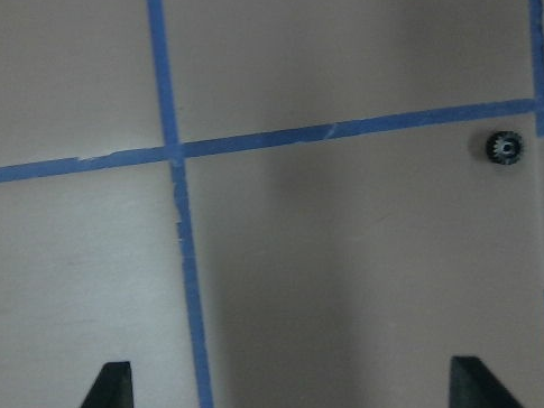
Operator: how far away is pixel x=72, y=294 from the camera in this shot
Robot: 34.9 centimeters
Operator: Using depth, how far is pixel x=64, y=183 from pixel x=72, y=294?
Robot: 7.6 centimeters
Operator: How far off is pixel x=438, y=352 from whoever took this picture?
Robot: 36.5 centimeters
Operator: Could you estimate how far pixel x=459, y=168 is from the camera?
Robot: 35.0 centimeters
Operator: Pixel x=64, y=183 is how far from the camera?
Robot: 33.9 centimeters
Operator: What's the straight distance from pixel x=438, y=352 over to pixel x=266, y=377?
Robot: 11.8 centimeters
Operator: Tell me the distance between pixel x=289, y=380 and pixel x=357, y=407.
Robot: 5.0 centimeters
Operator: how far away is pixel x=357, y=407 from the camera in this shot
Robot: 36.7 centimeters
